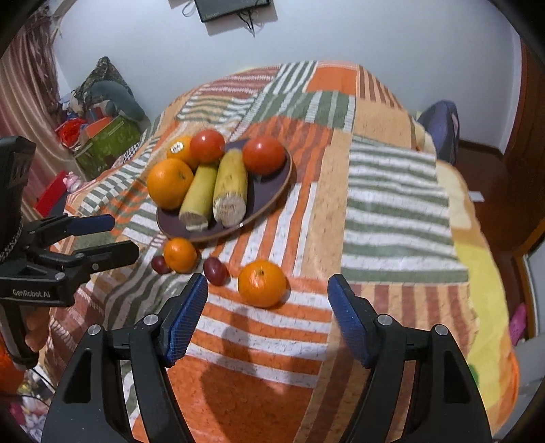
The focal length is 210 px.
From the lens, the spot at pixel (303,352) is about twelve centimetres away.
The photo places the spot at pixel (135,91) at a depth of one hundred twelve centimetres.
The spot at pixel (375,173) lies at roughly twenty-two centimetres from the camera.
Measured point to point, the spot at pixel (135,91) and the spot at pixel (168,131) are one hundred thirty-two centimetres apart.
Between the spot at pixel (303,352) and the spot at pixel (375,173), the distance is twenty-one centimetres.
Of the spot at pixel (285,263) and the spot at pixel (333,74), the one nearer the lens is the spot at pixel (285,263).
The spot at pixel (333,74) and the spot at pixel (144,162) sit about fifty-two centimetres from each other.
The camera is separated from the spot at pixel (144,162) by forty-three centimetres.
